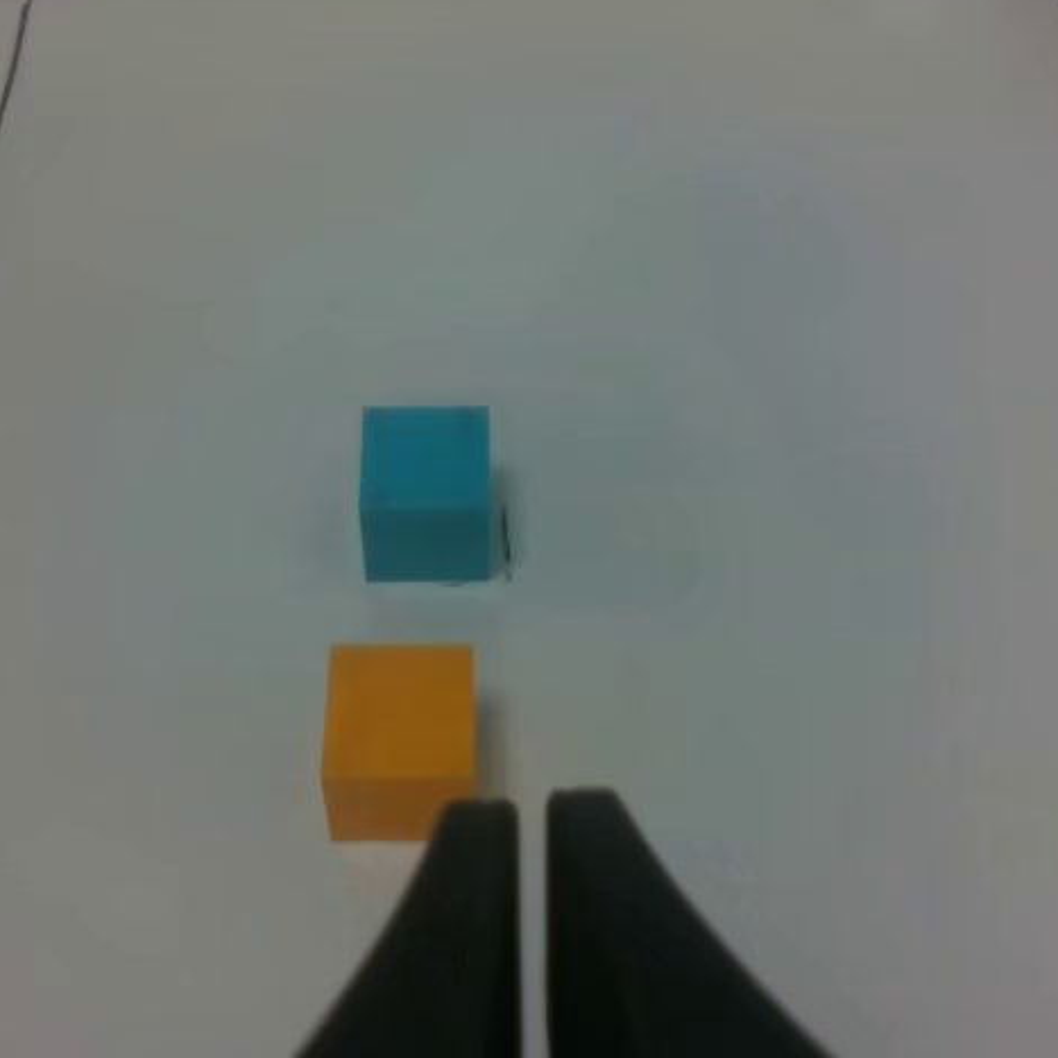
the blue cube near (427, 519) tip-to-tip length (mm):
55
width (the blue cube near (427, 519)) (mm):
39
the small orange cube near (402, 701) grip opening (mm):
40
